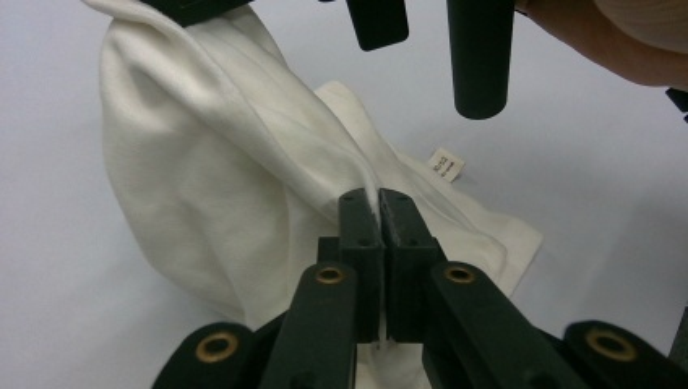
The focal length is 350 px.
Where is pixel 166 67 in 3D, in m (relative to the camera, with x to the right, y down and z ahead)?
(-0.045, -0.032, 0.089)

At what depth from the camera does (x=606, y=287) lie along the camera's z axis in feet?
0.647

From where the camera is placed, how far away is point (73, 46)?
25.9 cm

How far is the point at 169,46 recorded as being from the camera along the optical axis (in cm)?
9.1

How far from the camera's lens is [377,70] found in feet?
0.953

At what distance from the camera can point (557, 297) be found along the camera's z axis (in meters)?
0.189

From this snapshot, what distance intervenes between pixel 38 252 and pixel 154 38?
0.468 ft

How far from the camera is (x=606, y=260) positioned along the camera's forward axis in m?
0.208

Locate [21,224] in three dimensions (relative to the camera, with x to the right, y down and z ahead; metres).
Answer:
(-0.161, 0.015, 0.175)

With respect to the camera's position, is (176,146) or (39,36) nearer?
(176,146)

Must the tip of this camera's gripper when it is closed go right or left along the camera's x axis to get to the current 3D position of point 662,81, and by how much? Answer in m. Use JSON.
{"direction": "right", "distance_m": 0.099}

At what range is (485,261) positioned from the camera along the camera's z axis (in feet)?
0.578

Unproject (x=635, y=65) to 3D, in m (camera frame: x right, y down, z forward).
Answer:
(0.100, -0.044, 0.119)

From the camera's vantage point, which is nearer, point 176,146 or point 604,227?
point 176,146

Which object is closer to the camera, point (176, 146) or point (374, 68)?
point (176, 146)

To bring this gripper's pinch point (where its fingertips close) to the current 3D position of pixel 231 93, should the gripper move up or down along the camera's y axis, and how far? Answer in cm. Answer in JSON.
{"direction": "up", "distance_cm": 3.3}

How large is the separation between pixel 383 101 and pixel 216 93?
19.5cm

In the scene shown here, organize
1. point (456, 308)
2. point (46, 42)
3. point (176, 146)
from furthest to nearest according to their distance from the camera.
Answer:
point (46, 42), point (176, 146), point (456, 308)

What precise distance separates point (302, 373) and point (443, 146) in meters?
0.222

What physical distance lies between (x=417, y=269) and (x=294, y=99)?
7.1 cm

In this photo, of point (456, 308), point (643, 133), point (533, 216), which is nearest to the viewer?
point (456, 308)

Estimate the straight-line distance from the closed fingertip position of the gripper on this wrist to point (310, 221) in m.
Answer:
0.021

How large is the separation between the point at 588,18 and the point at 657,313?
172 millimetres

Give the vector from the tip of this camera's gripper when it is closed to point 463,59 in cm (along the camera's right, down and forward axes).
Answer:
(3.8, -6.1, 2.9)

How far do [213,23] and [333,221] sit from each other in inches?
2.73

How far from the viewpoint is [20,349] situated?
0.144m

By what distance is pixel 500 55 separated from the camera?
0.139 meters
